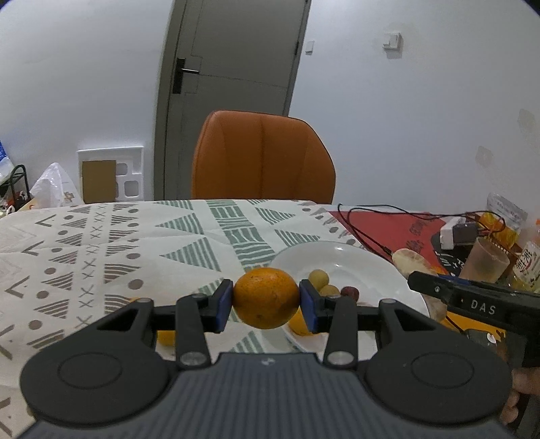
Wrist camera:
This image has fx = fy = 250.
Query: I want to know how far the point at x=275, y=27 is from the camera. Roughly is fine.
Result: 51in
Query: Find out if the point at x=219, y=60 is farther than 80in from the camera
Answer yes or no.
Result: no
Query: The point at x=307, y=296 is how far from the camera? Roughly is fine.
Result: 5in
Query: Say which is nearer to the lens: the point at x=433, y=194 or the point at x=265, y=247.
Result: the point at x=265, y=247
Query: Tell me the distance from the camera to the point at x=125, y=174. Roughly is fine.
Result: 56in
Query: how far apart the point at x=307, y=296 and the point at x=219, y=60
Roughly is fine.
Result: 64in
